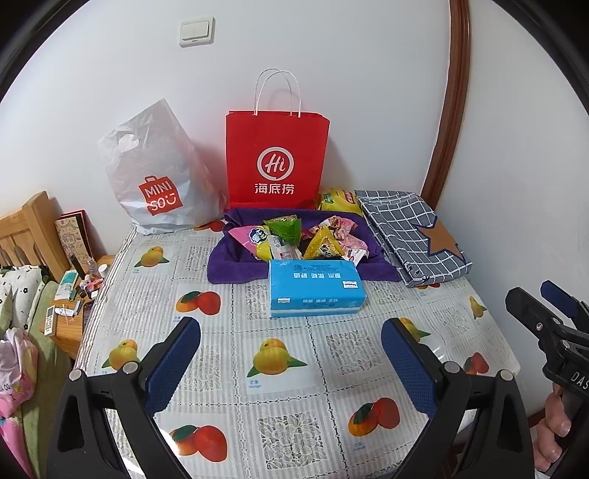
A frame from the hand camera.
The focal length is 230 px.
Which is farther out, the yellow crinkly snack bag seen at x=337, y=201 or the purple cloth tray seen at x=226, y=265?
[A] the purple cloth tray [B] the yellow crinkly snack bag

B

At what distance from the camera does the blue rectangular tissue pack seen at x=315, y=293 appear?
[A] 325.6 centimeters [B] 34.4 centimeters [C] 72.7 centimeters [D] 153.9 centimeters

B

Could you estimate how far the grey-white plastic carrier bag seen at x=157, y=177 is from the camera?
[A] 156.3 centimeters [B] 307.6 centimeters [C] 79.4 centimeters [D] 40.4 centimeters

D

